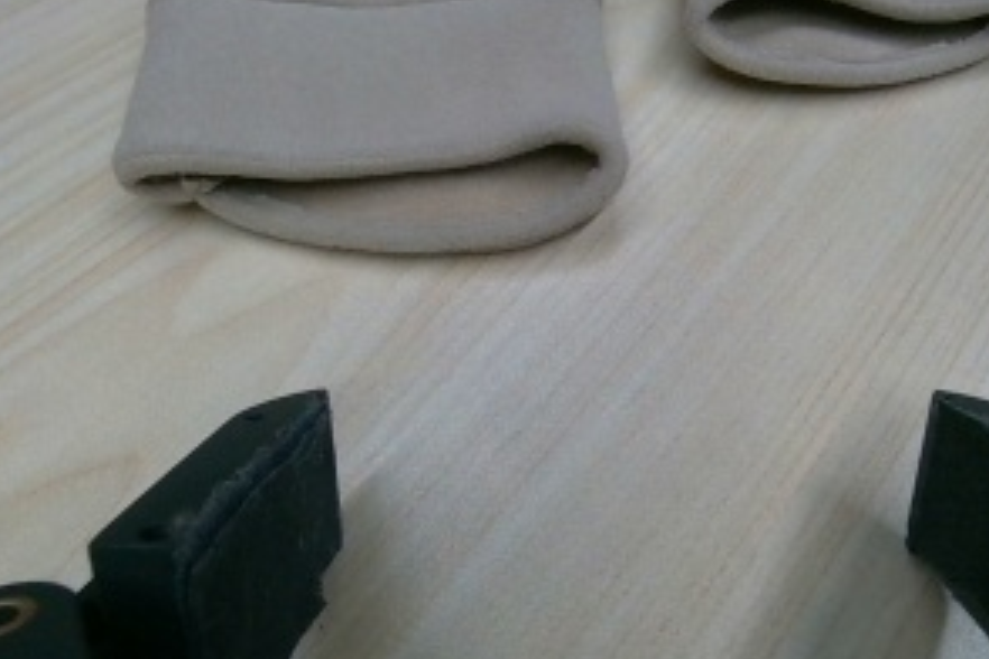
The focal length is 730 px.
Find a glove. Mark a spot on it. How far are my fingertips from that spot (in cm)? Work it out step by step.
Where the fingertips would meet: pixel (624, 435), depth ≈ 11.4 cm
Glove: pixel (371, 115), depth ≈ 13.5 cm
Ahead = object depth − fingertip depth = 13.5 − 11.4 = 2.1 cm
Right of the fingertips ≈ -4.5 cm
Down from the fingertips ≈ -5.8 cm
Straight-line distance = √(ahead² + right² + down²) = √(2.1² + (-4.5)² + (-5.8)²) = 7.6 cm
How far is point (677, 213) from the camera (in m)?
0.13
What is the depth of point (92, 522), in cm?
10.6
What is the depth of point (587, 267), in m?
0.13
